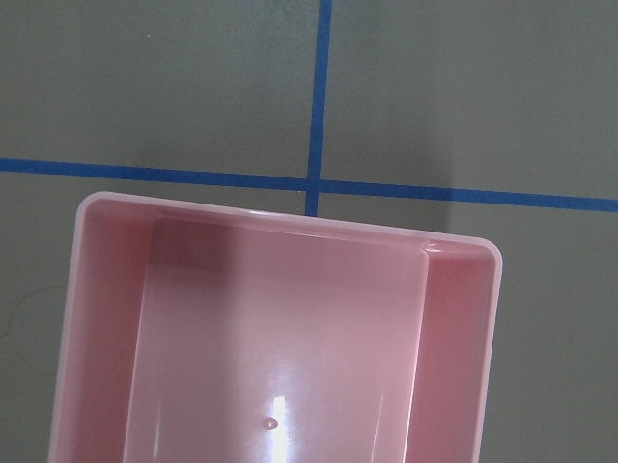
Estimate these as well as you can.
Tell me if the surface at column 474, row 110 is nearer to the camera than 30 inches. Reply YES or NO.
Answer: YES
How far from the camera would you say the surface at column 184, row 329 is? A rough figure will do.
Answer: Approx. 14 inches
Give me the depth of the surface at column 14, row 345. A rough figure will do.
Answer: Approx. 14 inches
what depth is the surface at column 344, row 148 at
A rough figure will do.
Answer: Approx. 14 inches
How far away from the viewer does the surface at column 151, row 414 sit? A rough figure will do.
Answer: Approx. 14 inches
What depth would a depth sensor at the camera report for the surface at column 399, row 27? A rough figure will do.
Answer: Approx. 14 inches
